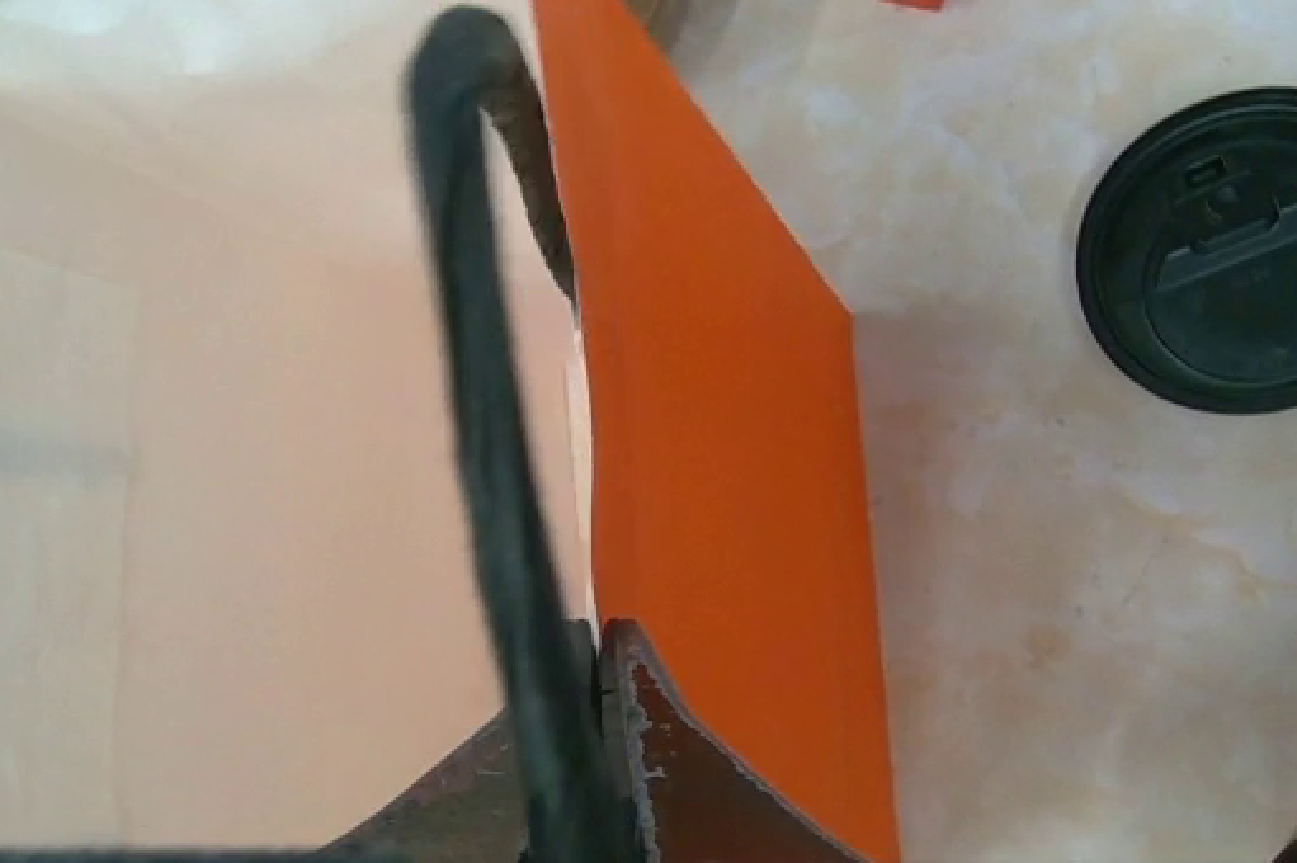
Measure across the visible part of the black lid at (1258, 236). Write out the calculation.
Physical span ≈ 9.0 cm
Endpoints: (1235, 95), (1287, 406)
Span in the image = √((1287 − 1235)² + (406 − 95)²) = 315 px
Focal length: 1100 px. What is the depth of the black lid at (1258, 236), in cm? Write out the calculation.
Distance from the camera = focal length × physical span ÷ span in the image = 1100 × 9.0 ÷ 315 = 31.4 cm
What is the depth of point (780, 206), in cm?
40.7
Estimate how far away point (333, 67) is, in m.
0.21
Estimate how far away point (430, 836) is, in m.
0.08
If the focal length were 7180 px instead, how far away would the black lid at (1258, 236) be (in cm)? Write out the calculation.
Distance from the camera = focal length × physical span ÷ span in the image = 7180 × 9.0 ÷ 315 = 205.1 cm
